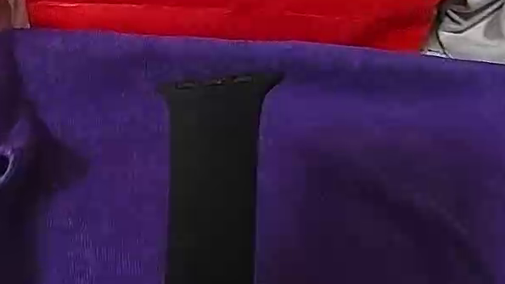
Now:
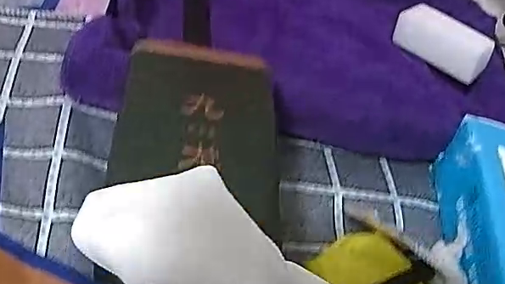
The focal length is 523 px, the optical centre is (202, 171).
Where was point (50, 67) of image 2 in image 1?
out of view
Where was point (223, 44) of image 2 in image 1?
out of view
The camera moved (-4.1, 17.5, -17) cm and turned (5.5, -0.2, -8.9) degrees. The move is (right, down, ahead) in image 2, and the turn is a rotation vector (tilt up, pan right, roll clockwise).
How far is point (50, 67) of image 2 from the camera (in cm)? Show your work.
Match in image 1: out of view, so can't triangulate
Depth by eye ≈ 32.8 cm
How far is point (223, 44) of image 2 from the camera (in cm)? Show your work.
Match in image 1: out of view, so can't triangulate
Depth by eye ≈ 37.5 cm
